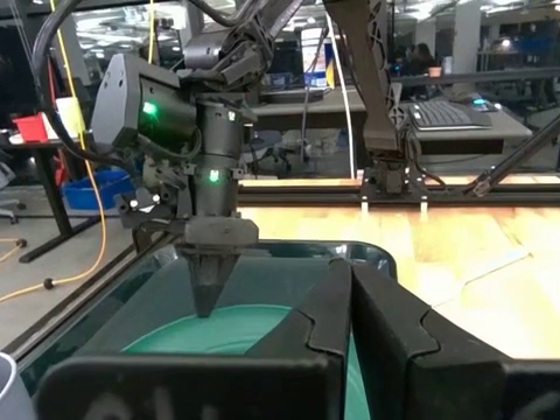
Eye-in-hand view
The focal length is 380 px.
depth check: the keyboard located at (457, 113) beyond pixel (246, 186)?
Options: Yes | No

Yes

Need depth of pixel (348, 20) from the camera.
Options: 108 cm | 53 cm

53 cm

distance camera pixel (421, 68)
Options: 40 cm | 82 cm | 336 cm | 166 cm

336 cm

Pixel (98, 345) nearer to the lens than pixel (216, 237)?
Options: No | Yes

No

